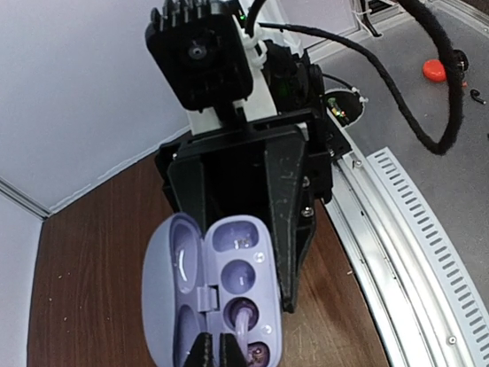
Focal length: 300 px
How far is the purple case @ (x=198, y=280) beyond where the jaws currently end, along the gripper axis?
Roughly 2.3 cm
